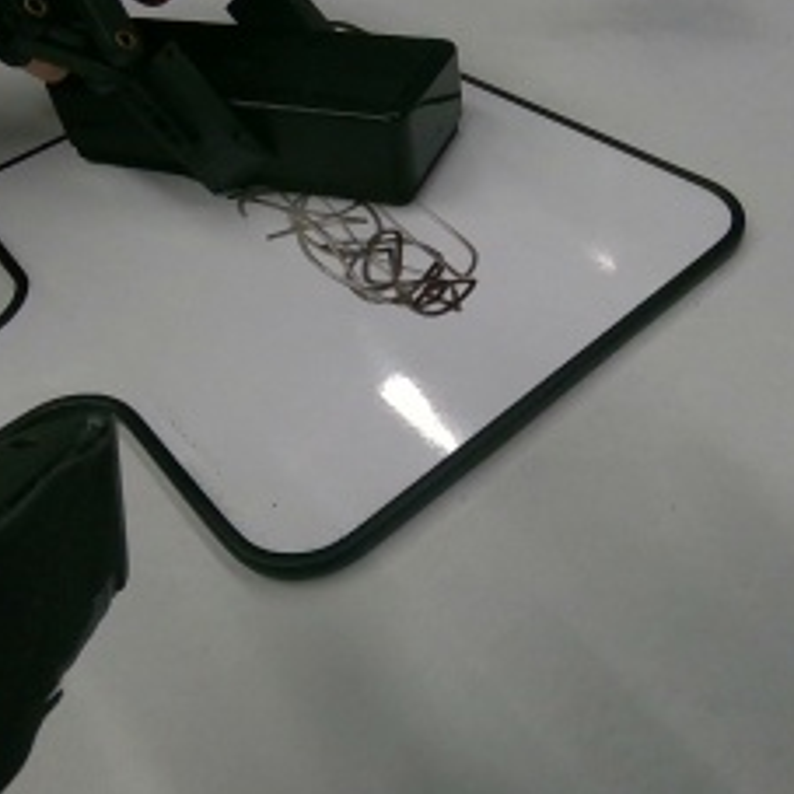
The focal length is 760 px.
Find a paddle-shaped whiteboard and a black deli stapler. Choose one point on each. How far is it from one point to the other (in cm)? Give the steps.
Paddle-shaped whiteboard: pixel (313, 403), depth ~ 17.8 cm
Black deli stapler: pixel (281, 103), depth ~ 21.2 cm
Offset across the image ~ 8.4 cm
Depth offset = 21.2 - 17.8 = 3.4 cm
Distance = sqrt(offset across the image**2 + depth offset**2) = sqrt(8.4**2 + 3.4**2) = 9.1 cm
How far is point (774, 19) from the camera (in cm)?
27.5
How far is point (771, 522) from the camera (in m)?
0.15
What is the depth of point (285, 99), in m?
0.21
